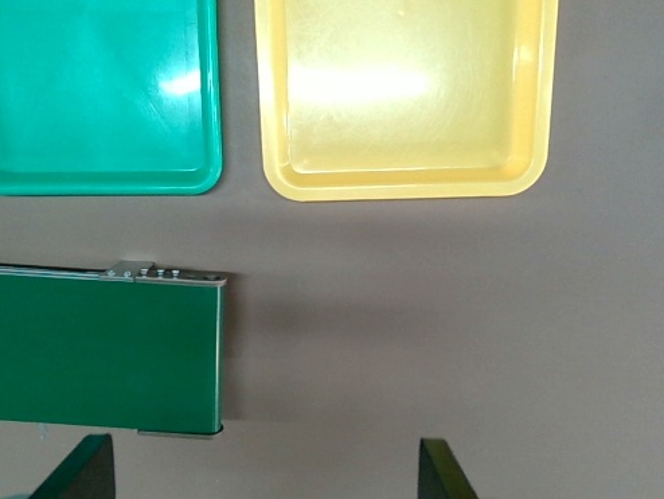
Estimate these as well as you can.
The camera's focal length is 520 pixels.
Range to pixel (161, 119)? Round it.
The depth is 50 cm.
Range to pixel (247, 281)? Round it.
The depth is 54 cm.
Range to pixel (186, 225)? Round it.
The depth is 52 cm.
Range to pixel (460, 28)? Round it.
The depth is 49 cm.
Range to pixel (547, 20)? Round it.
The depth is 47 cm.
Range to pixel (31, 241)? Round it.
The depth is 52 cm.
